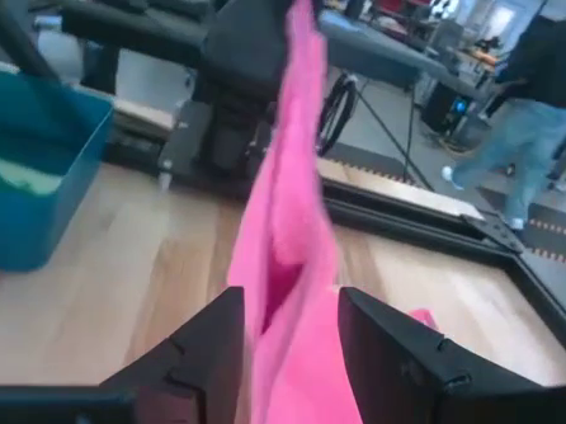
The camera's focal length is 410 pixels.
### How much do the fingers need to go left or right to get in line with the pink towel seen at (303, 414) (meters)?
right by 0.020 meters

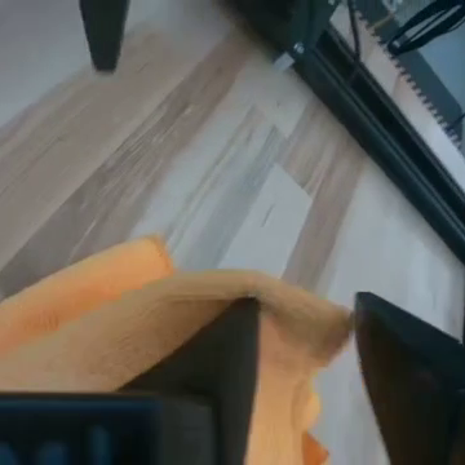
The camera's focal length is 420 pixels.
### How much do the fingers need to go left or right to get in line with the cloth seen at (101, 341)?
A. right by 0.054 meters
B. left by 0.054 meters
B

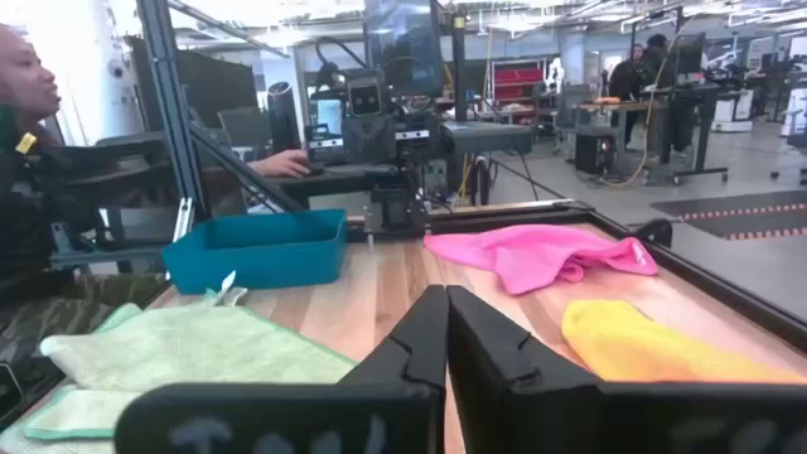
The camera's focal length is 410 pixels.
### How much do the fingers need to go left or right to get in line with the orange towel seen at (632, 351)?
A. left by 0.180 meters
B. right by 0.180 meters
B

